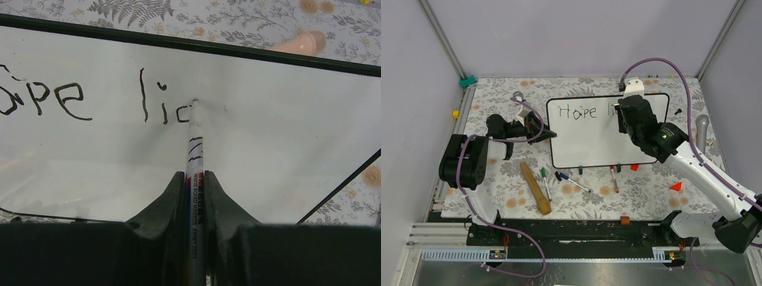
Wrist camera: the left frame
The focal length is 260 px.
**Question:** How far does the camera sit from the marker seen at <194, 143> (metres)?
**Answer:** 0.140 metres

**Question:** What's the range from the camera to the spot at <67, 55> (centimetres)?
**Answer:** 16.5 centimetres

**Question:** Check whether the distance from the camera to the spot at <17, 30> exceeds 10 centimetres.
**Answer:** Yep

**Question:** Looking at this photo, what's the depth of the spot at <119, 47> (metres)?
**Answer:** 0.159 metres

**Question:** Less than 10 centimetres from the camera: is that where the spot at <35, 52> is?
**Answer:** Nope

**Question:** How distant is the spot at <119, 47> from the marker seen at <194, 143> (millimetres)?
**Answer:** 77 millimetres

